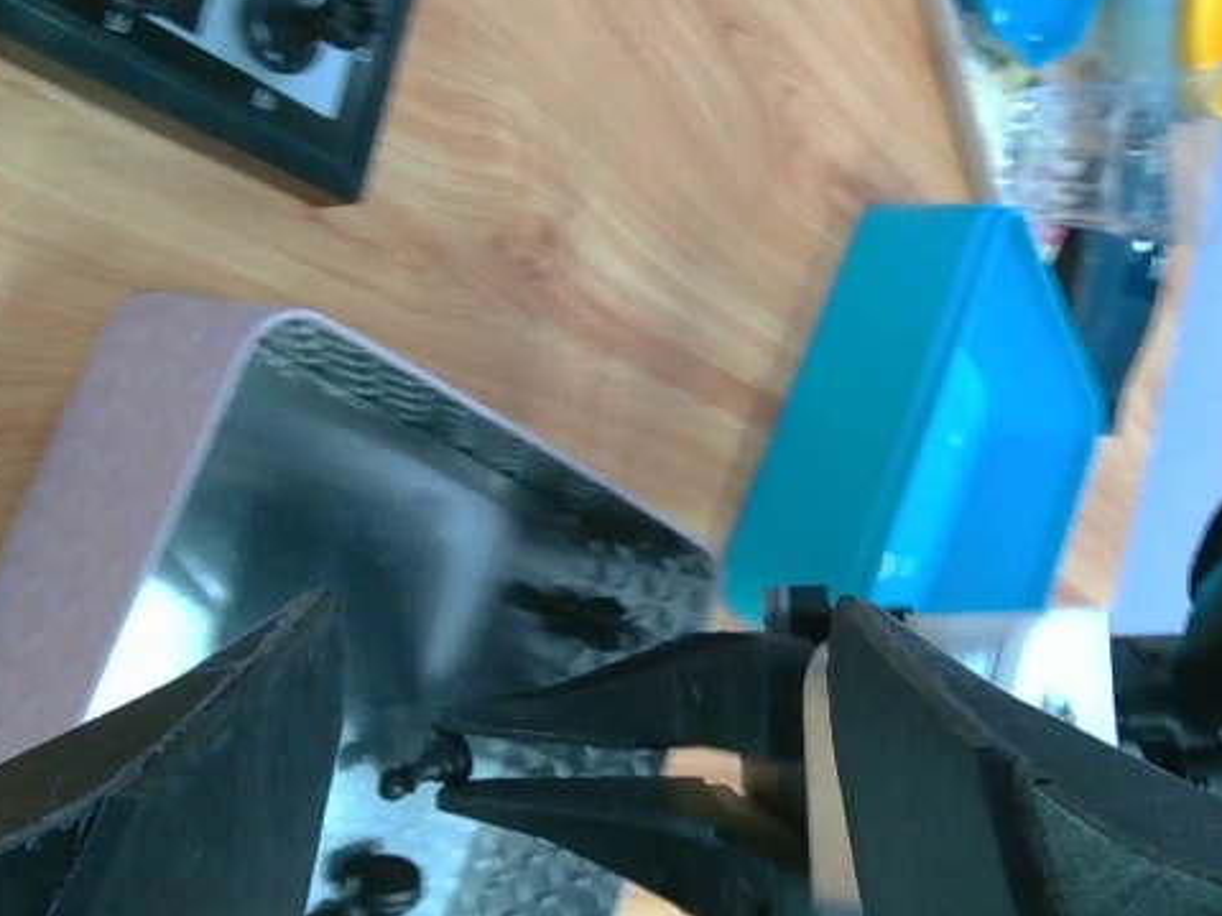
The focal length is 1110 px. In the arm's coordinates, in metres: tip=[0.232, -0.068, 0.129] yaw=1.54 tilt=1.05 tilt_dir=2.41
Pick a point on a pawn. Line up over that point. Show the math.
Pawn: at (429, 766)
Spot straight below the gripper: (137, 492)
Gap right in the picture ~ 0.065 m
Gap up in the picture ~ -0.077 m
Picture right, in the arm's axes = (cos(yaw), sin(yaw)) = (cos(1.54), sin(1.54)) = (0.031, 1.000)
Picture up, in the arm's axes = (-sin(yaw), cos(yaw)) = (-1.000, 0.031)
Move = gap right * picture right + gap up * picture up = 0.065 * (0.031, 1.000) + (-0.077) * (-1.000, 0.031) = (0.079, 0.063) m
New position = tip + move = (0.232, -0.068) + (0.079, 0.063) = (0.311, -0.005) m
Distance to move = sqrt(0.079**2 + 0.063**2) = 0.101 m
Already lined up (within 0.02 m)? 0.101 >= 0.02, so no
